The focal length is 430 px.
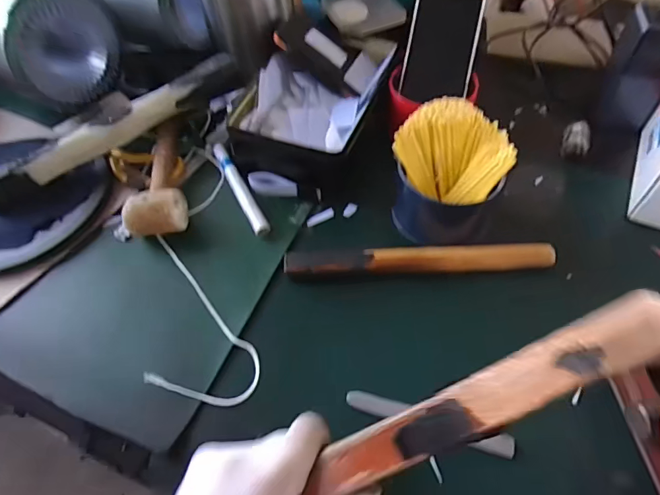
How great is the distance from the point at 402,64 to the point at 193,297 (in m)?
0.360

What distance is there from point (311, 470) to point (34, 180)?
44.3 cm

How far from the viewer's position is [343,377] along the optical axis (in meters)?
0.397

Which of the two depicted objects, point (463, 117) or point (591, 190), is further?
point (591, 190)

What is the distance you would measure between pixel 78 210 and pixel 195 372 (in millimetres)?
253

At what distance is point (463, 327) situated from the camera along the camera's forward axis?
0.456m

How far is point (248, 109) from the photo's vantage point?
0.511m

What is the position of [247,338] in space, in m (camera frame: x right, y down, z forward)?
(-0.075, 0.083, 0.392)

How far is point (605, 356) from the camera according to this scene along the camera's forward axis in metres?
0.203

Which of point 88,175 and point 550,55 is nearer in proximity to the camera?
point 88,175

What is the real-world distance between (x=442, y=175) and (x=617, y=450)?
0.266 meters

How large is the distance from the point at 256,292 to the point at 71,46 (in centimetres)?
43.9

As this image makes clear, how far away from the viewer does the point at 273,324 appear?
0.391 metres

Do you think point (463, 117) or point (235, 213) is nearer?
point (463, 117)

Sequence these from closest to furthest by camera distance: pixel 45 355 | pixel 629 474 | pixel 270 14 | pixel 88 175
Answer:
1. pixel 629 474
2. pixel 45 355
3. pixel 88 175
4. pixel 270 14

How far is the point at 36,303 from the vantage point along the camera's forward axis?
1.404 feet

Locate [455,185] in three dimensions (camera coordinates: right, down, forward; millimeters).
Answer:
(121, -60, 412)

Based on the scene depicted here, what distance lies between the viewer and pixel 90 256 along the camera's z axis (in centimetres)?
47.2

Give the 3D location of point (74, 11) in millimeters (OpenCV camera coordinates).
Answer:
(-330, -304, 552)

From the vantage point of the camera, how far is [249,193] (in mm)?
477

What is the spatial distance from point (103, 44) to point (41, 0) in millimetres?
82

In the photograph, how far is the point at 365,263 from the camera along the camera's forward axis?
1.353 ft

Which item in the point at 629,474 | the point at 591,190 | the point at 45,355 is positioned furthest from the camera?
the point at 591,190
